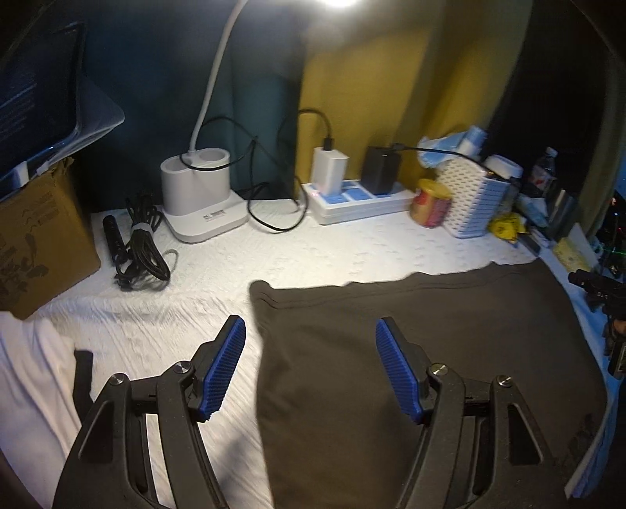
<question>I'd like the distance from the camera to pixel (355, 147). Tell me briefly.</question>
<answer>31.1 cm or so.</answer>
<question>Is there a dark garment in view?</question>
<answer>yep</answer>
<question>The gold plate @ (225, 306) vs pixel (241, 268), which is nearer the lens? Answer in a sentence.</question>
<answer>I don't see any gold plate in this image.</answer>
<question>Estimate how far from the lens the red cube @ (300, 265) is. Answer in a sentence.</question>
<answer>I can't spot any red cube.</answer>
